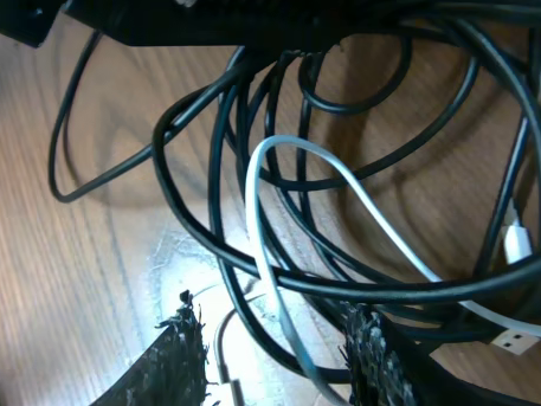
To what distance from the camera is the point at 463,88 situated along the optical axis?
0.563 ft

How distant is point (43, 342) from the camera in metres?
0.24

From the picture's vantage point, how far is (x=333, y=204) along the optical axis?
0.629ft

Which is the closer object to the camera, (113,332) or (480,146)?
(480,146)

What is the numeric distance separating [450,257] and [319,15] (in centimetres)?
11.4

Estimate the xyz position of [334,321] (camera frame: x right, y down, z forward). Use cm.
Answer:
(2.8, 5.3, 17.1)

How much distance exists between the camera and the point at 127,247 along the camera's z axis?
23.3 centimetres

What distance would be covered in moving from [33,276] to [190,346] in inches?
8.75

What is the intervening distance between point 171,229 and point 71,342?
0.10 m

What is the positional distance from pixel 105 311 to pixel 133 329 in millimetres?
23

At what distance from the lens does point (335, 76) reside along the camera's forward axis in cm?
20.3

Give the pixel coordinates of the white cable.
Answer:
(257,239)

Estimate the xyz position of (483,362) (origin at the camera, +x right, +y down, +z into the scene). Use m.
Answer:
(0.087, 0.065, 0.158)

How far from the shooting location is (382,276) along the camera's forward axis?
175mm

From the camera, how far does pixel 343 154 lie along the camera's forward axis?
19.4 centimetres

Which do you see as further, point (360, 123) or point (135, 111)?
point (135, 111)

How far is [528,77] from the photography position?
159 mm
